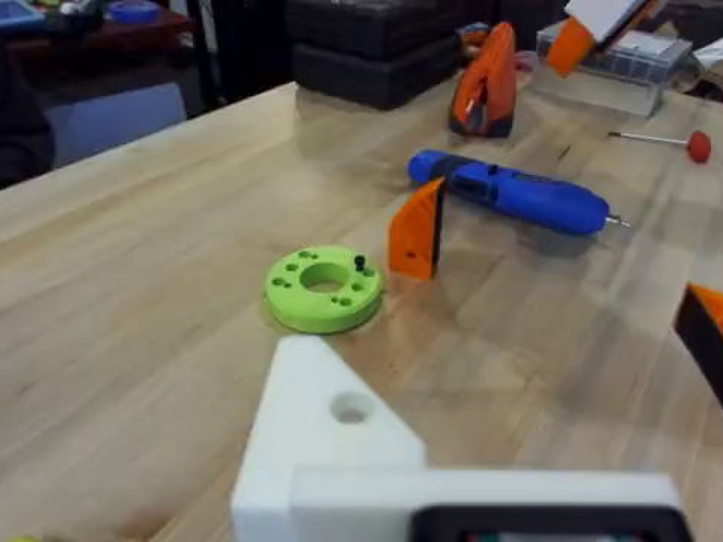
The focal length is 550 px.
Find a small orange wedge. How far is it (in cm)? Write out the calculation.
Location: (416, 231)
Opposite edges: (389, 224), (440, 229)
Size in the image = √((440 − 389)² + (229 − 224)²) = 51 px
Actual size ≈ 4.2 cm
Depth = focal length × actual size ÷ size in the image = 550 × 4.2 ÷ 51 = 45.3 cm
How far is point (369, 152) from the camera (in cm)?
64.6
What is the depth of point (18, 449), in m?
0.314
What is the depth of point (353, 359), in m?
0.385
